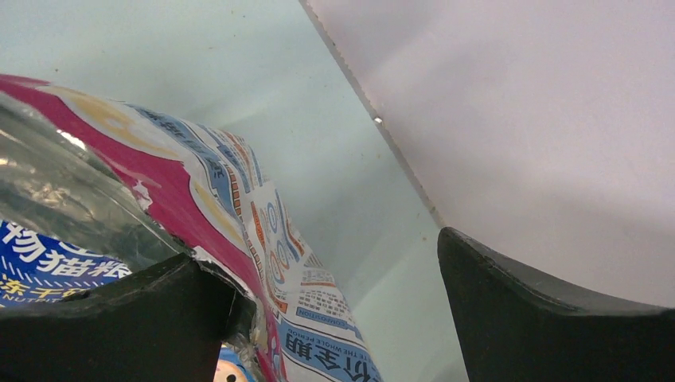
closest between pixel (95, 22) and pixel (418, 274) - Pixel (95, 22)
depth of pixel (77, 41) - 14.3 inches
pixel (170, 84) distance from viewpoint - 15.8 inches
pixel (174, 26) depth from viewpoint - 16.6 inches
dist pixel (284, 62) to pixel (418, 274) - 14.5 inches
depth reading for pixel (284, 62) - 19.3 inches
pixel (174, 26) ↔ pixel (170, 84) distance - 3.2 inches
sensor-to-pixel (104, 345) distance - 2.5 inches
